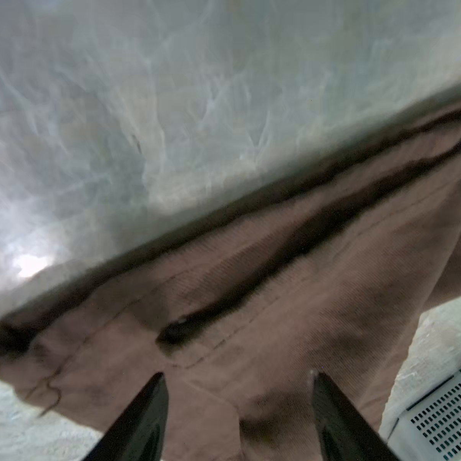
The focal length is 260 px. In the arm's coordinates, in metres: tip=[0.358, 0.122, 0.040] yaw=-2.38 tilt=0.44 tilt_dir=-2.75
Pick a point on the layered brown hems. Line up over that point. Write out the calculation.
Layered brown hems: at (274, 304)
Where the gripper would land: (215, 333)
Error right in the picture ≈ 0.029 m
Error up in the picture ≈ 0.003 m
Picture right, in the arm's axes = (cos(yaw), sin(yaw)) = (cos(-2.38), sin(-2.38)) = (-0.724, -0.690)
Picture up, in the arm's axes = (-sin(yaw), cos(yaw)) = (0.690, -0.724)
Move = error right × picture right + error up × picture up = 0.029 × (-0.724, -0.690) + 0.003 × (0.690, -0.724) = (-0.019, -0.022) m
Target = tip + move = (0.358, 0.122) + (-0.019, -0.022) = (0.339, 0.100) m
Length of the move = √((-0.019)² + (-0.022)²) = 0.029 m
Lined up already (within 0.02 m)? 0.029 ≥ 0.02, so no
